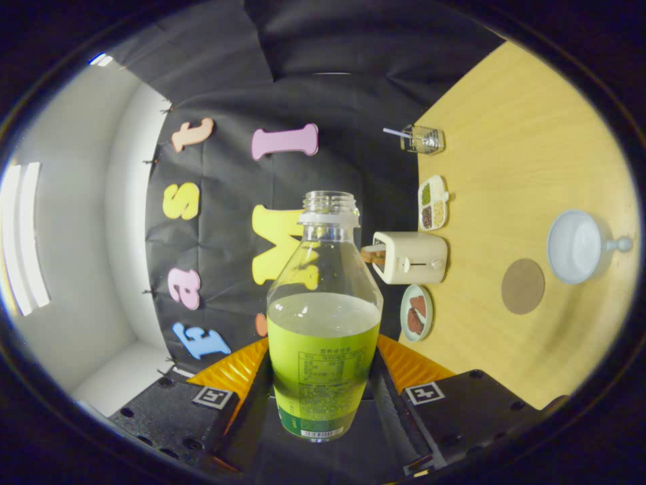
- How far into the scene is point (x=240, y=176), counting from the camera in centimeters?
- 75.6 centimetres
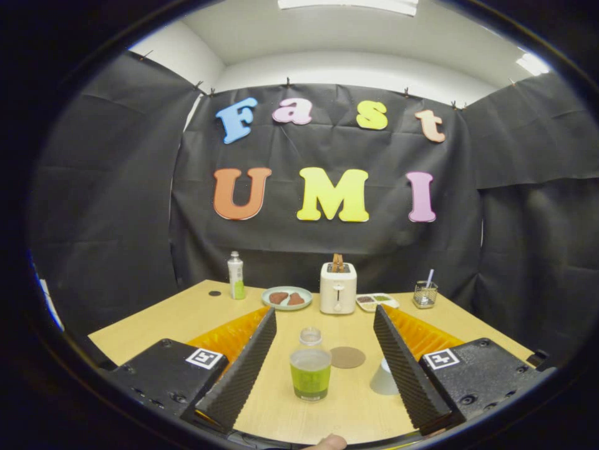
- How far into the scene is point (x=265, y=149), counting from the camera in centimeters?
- 99.9 centimetres
